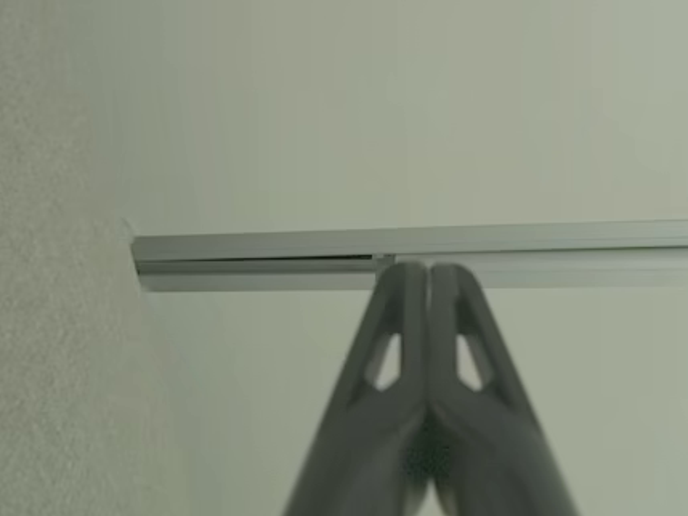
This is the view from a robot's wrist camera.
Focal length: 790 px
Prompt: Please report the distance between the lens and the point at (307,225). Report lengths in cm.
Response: That's 71.5 centimeters.

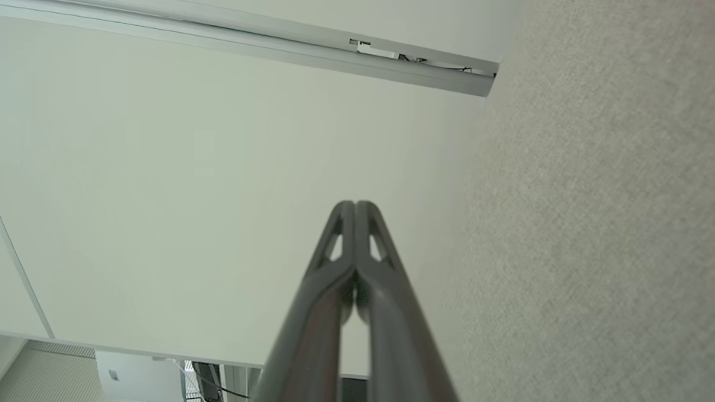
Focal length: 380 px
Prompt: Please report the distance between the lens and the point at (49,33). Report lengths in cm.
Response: That's 65.3 centimeters.

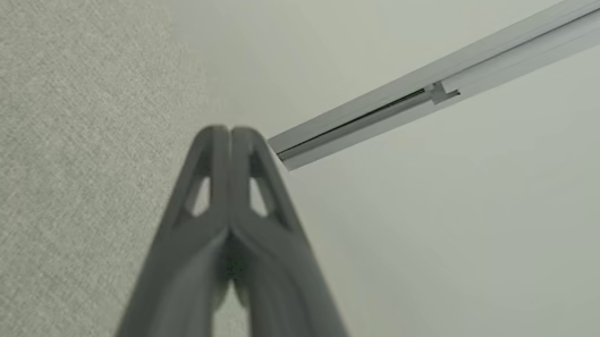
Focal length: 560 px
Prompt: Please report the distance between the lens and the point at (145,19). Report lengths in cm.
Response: That's 34.5 centimeters.

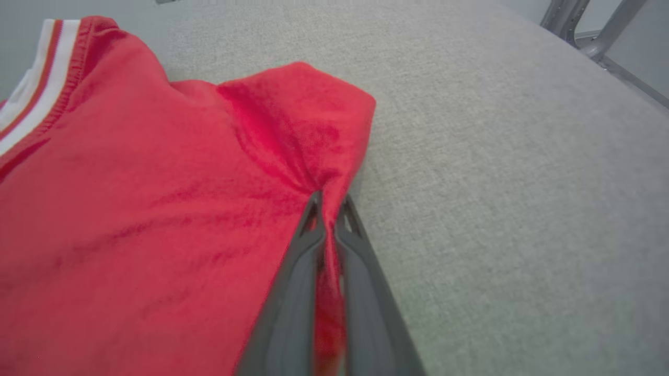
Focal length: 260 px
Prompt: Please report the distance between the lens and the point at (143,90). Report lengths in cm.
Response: That's 16.3 centimeters.

